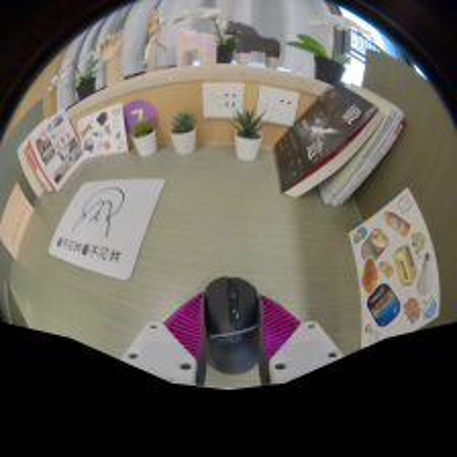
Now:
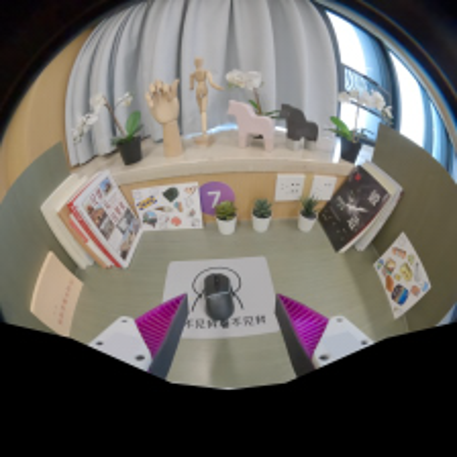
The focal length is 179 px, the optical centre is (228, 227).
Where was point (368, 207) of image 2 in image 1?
[340, 126]
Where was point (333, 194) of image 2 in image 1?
[297, 118]
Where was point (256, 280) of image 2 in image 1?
[137, 205]
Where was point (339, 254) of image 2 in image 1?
[287, 196]
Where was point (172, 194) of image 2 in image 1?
[104, 119]
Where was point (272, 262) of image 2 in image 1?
[171, 187]
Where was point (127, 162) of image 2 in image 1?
[80, 98]
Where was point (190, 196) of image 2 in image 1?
[116, 118]
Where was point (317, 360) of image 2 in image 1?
on the gripper
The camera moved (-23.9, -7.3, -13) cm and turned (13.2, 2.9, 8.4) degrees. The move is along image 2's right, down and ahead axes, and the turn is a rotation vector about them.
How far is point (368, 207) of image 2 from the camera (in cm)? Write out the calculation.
Same point in image 1: (340, 126)
Lens distortion: too large to triangulate
Depth ~ 37.4 cm
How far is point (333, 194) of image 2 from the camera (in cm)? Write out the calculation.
Same point in image 1: (297, 118)
Lens distortion: too large to triangulate
Depth ~ 51.1 cm
